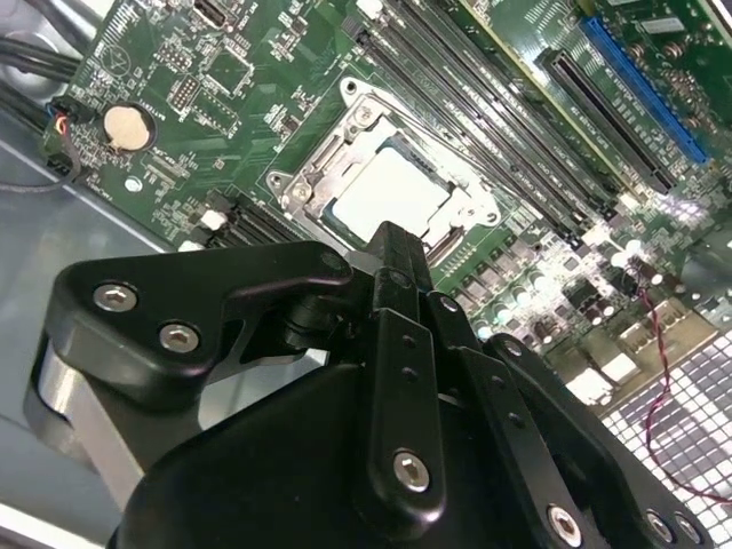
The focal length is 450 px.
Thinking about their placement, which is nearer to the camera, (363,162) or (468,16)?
(468,16)

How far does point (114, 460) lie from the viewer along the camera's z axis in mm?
65

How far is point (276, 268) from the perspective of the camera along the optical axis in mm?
99

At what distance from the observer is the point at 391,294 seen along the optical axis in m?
0.12

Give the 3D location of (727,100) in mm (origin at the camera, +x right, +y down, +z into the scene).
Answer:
(129, -61, 158)

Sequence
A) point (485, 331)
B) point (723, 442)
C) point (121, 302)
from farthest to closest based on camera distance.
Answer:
1. point (485, 331)
2. point (723, 442)
3. point (121, 302)

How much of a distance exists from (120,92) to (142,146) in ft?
0.08

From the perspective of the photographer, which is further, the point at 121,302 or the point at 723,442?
the point at 723,442

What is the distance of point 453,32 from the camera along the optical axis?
19.2 cm

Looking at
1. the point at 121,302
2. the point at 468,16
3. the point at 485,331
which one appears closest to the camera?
the point at 121,302

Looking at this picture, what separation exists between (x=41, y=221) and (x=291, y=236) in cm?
10.9

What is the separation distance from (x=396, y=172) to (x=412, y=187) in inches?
0.42

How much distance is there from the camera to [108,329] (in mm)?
65

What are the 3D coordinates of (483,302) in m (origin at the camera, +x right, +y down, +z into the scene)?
(0.067, 0.017, 0.257)

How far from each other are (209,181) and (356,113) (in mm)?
80

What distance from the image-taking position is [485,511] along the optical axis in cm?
7.0

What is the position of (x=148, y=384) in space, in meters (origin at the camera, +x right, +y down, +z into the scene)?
(-0.032, 0.017, 0.066)

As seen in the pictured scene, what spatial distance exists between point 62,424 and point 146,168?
17.3 centimetres

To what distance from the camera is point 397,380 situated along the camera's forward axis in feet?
0.26

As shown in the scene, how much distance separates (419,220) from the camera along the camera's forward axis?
227mm

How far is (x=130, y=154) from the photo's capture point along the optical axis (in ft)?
0.71

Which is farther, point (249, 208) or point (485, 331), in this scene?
point (485, 331)

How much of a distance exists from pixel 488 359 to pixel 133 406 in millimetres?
72
